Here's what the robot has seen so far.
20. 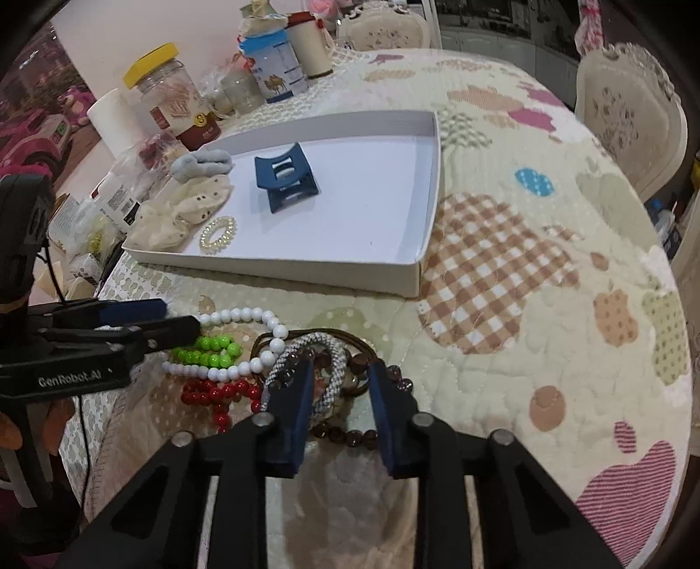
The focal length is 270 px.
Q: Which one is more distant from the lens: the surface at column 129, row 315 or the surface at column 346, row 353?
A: surface at column 129, row 315
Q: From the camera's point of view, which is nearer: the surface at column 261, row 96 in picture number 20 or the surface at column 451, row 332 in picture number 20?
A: surface at column 451, row 332 in picture number 20
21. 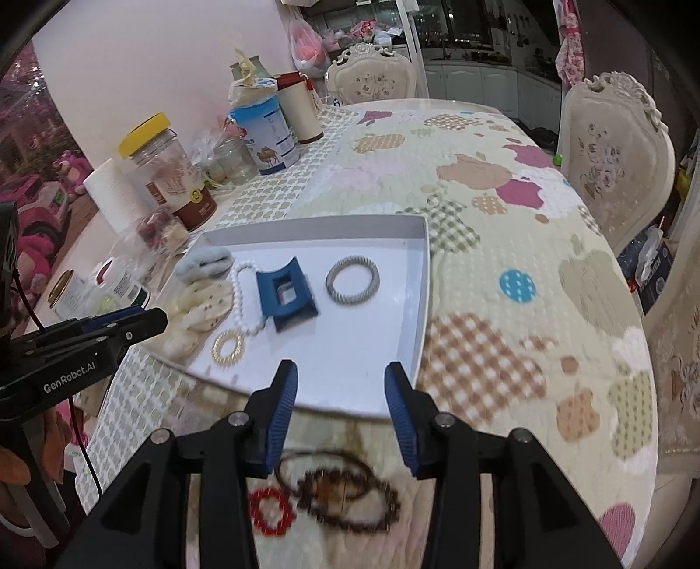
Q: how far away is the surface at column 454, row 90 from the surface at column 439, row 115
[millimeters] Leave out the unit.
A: 2590
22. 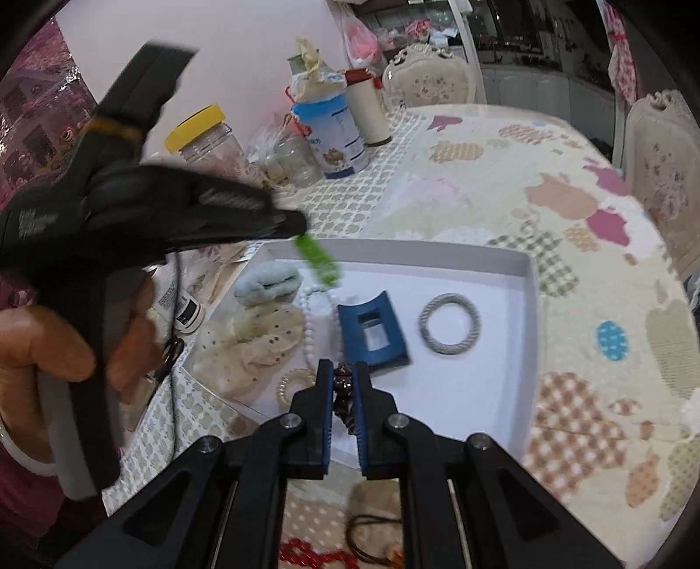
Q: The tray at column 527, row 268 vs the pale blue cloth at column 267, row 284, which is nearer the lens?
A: tray
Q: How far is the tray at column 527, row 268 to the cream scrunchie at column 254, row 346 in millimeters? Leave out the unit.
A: 276
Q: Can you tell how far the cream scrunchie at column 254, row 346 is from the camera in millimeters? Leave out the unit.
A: 249
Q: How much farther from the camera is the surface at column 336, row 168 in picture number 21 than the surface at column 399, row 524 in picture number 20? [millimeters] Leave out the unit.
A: 357
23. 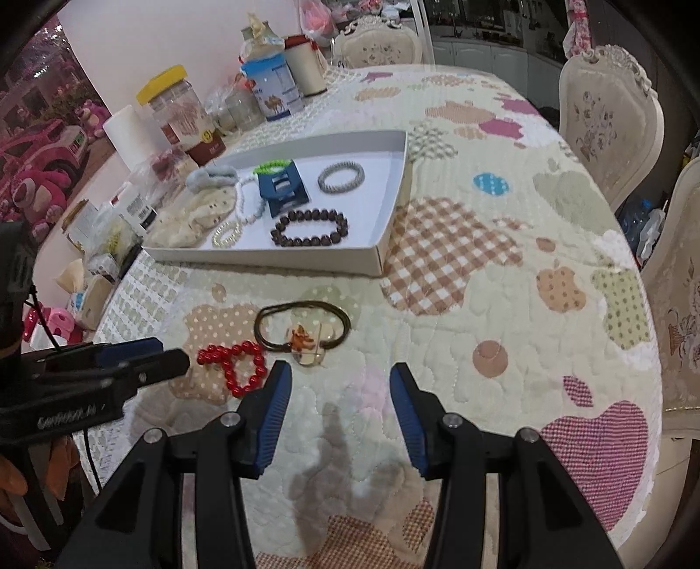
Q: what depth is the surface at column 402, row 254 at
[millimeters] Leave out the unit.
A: 218
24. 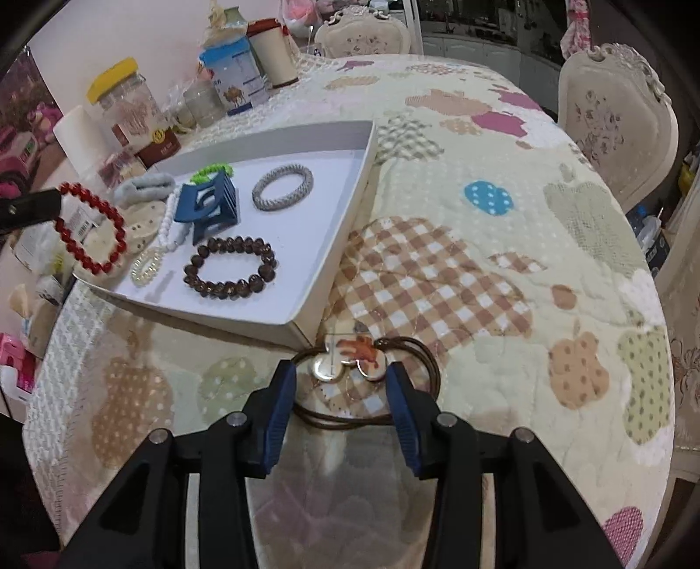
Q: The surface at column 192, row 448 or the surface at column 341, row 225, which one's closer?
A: surface at column 192, row 448
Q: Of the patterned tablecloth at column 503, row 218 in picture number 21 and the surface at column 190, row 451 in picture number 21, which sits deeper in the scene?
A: patterned tablecloth at column 503, row 218 in picture number 21
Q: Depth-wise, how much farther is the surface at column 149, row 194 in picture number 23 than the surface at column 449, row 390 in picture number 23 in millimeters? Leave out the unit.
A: 244
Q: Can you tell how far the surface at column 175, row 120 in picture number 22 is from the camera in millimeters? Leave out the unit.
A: 397
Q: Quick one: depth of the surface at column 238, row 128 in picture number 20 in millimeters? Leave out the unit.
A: 416
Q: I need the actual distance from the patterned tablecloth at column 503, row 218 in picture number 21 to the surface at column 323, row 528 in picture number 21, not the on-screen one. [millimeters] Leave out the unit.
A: 376
